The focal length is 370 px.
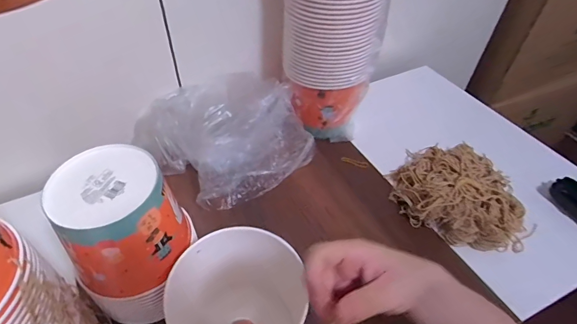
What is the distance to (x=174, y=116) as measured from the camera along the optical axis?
2.167ft

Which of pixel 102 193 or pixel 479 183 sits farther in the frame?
pixel 479 183

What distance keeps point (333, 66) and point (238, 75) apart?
177mm

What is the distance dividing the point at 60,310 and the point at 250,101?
0.45 m

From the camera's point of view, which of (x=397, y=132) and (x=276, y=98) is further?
(x=397, y=132)

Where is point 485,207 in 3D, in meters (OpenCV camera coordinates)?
(0.322, 0.076, 0.625)

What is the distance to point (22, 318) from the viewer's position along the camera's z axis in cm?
33.2

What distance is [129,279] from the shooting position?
1.445 feet

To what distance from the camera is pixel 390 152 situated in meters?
1.16

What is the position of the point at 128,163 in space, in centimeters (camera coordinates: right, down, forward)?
(-20.0, 0.2, 44.8)

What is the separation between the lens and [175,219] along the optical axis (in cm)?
46.4

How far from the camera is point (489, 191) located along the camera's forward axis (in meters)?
0.63

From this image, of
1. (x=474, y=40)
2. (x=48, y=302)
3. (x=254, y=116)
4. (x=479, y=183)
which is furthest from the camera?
(x=474, y=40)

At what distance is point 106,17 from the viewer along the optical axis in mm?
634

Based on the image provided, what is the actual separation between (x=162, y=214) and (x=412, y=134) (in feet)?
2.71

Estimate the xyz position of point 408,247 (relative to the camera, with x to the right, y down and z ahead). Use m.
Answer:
(0.198, 0.143, 0.621)

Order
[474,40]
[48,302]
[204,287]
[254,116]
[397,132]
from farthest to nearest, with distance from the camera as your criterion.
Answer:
[474,40], [397,132], [254,116], [204,287], [48,302]

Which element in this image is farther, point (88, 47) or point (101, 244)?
point (88, 47)

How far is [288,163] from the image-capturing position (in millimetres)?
697

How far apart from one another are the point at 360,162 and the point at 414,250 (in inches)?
8.30

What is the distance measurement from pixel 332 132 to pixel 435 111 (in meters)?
0.35

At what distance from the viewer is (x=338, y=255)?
0.903 feet

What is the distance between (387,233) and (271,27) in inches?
17.47
